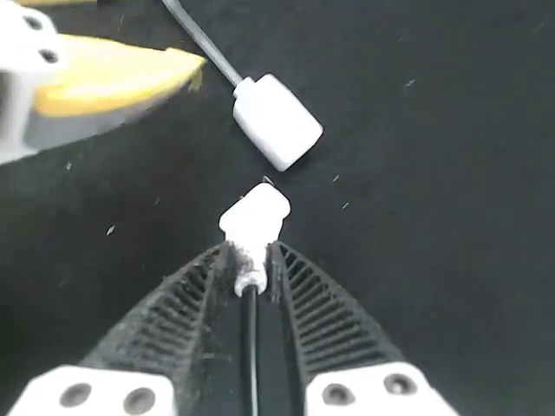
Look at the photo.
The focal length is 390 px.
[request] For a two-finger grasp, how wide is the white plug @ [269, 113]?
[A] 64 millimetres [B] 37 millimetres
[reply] B
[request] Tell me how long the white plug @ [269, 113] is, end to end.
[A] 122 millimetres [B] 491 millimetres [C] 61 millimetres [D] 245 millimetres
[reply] C
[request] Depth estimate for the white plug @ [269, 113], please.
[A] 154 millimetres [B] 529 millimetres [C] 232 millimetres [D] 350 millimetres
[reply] C
